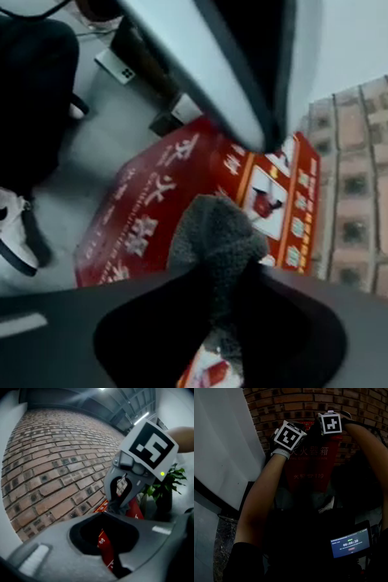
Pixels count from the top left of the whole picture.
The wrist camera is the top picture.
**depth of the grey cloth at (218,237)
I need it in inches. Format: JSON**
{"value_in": 4.2}

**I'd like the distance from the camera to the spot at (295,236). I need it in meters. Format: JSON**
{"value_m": 0.213}

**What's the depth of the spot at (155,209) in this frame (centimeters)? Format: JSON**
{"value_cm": 22.5}

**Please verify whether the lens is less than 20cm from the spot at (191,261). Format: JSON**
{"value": true}

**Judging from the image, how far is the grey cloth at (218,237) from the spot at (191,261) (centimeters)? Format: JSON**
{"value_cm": 2.1}

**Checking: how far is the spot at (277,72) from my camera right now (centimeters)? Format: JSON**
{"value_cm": 6.5}

